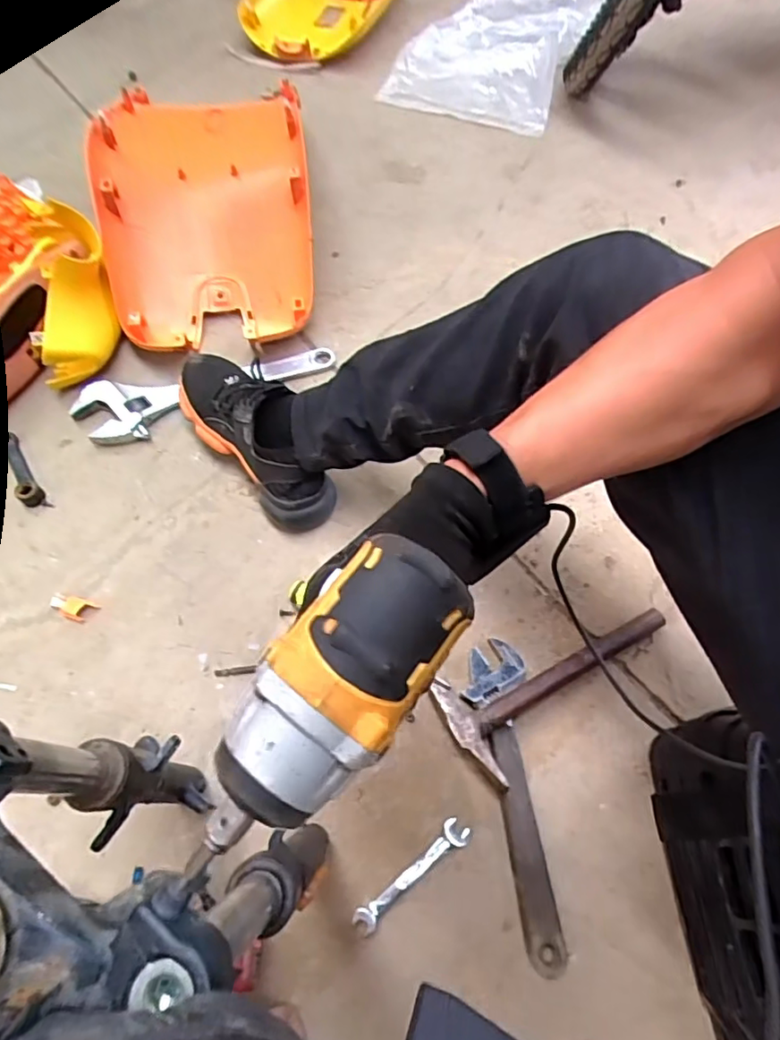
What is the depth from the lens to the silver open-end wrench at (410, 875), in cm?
53.8
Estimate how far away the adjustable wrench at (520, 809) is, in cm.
57.2
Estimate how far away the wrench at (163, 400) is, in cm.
79.0
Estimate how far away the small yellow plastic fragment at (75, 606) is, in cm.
64.9
